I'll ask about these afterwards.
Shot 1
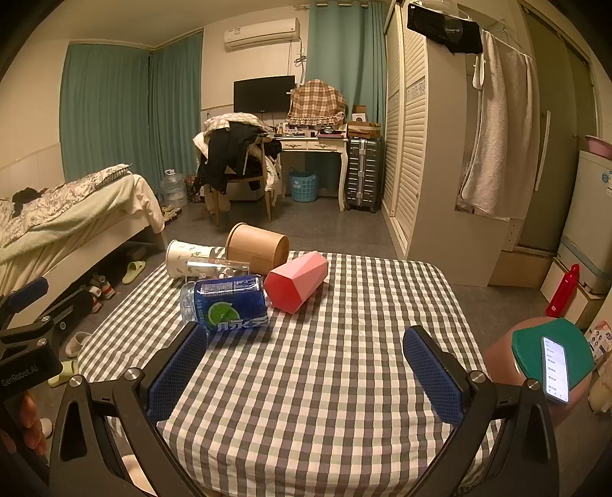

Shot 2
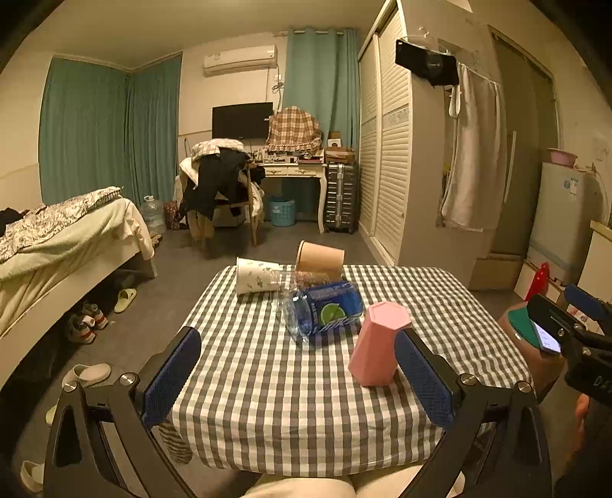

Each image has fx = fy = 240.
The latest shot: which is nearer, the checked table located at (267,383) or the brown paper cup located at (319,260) checked table
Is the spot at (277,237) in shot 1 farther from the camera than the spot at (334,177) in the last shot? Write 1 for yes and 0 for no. 0
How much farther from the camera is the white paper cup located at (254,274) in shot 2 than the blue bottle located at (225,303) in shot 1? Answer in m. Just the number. 0.153
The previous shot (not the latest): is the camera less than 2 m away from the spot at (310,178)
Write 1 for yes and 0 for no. 0
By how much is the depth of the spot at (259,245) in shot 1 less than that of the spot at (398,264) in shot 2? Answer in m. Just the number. 0.911
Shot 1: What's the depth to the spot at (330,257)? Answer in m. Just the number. 0.464
